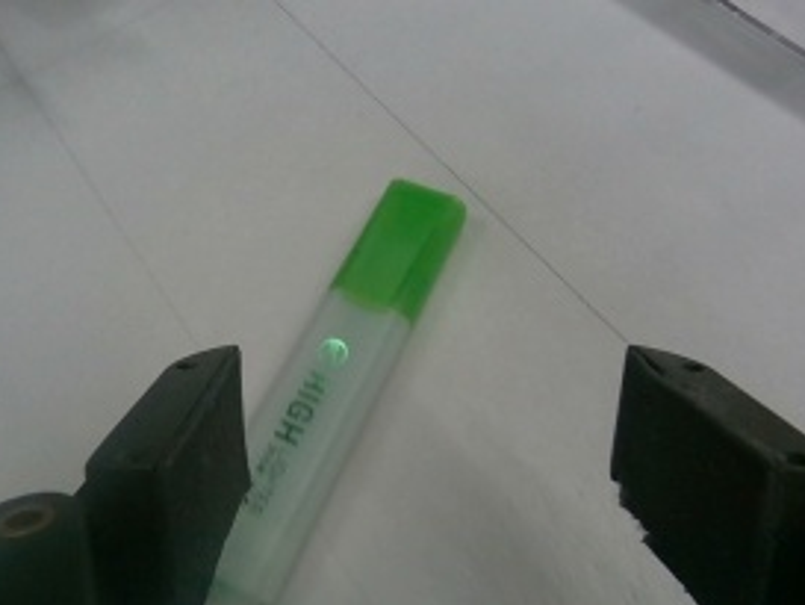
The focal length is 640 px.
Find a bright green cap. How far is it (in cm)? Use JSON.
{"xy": [393, 264], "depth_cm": 16.5}
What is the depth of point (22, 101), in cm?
22.2
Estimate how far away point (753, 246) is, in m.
0.177
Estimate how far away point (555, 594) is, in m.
0.146
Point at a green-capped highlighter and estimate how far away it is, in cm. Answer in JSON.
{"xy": [308, 420], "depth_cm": 15.0}
